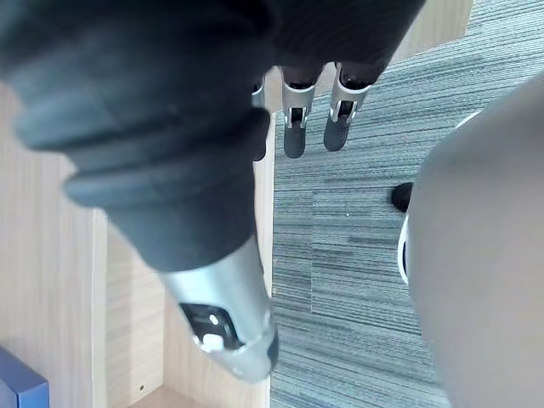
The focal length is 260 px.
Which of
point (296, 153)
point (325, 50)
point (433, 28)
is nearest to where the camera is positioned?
point (325, 50)

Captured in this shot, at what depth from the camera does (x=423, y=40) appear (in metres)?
0.47

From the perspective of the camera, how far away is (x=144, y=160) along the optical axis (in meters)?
0.05

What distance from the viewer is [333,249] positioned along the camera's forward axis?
637 mm

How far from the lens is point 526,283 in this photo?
6.7 centimetres

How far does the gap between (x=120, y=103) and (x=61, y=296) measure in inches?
16.94

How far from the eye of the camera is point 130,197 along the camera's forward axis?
5.0 cm

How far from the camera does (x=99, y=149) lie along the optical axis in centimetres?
4.7

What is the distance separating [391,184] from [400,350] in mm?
365

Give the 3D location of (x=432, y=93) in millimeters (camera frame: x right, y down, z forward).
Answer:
(350, -250, 535)

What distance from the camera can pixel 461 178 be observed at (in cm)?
11.9

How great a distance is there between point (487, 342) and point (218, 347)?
79 mm

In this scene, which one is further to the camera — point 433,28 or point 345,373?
point 345,373

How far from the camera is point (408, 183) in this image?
0.56 metres

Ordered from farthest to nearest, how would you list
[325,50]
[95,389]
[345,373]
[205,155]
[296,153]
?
[345,373] > [95,389] > [296,153] > [325,50] > [205,155]

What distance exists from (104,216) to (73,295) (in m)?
0.12

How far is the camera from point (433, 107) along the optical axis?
53.4 centimetres

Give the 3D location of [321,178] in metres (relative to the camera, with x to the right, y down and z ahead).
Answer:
(0.146, -0.091, 0.651)

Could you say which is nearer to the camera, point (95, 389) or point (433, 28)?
point (95, 389)

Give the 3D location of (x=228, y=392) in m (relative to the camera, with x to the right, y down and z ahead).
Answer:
(-0.096, 0.480, 0.694)

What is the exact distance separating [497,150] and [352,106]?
2.83 inches

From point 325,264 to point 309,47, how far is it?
0.62 meters

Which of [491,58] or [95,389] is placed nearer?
[95,389]
